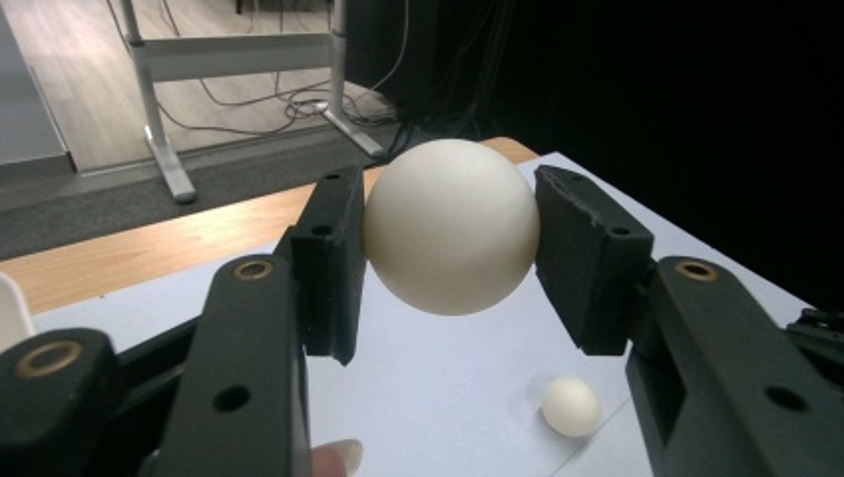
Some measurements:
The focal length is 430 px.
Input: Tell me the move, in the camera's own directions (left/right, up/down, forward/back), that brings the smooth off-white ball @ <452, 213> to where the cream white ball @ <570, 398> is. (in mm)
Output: 95 millimeters right; 116 millimeters down; 194 millimeters forward
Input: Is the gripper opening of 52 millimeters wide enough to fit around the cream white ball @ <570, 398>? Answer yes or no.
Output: Yes
